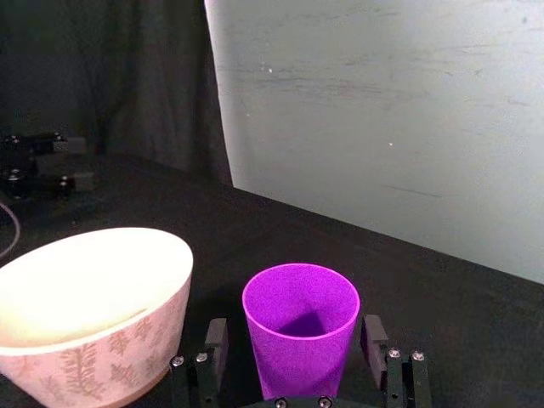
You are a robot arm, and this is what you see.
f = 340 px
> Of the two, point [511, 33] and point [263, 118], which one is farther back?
Point [263, 118], by depth.
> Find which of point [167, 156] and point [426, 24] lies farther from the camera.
I think point [167, 156].
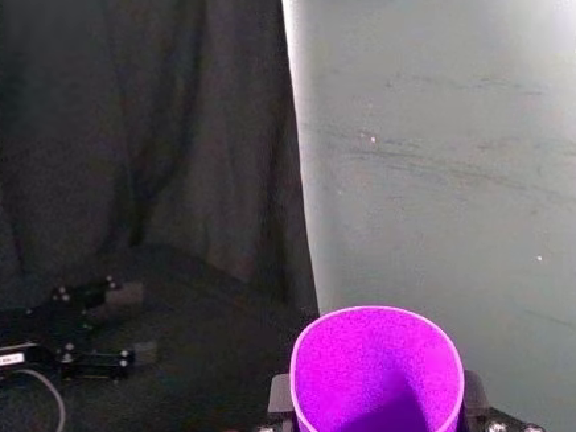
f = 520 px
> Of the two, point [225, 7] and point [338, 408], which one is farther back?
Point [225, 7], by depth.
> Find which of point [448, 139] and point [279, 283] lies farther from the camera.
I think point [279, 283].
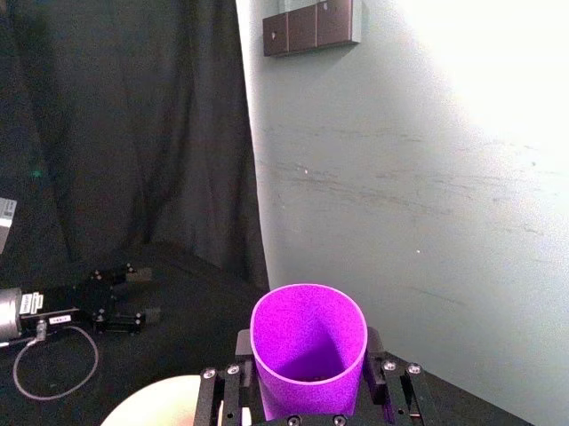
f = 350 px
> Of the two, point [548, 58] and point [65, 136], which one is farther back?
Point [65, 136], by depth.
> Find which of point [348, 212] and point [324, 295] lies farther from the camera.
I think point [348, 212].
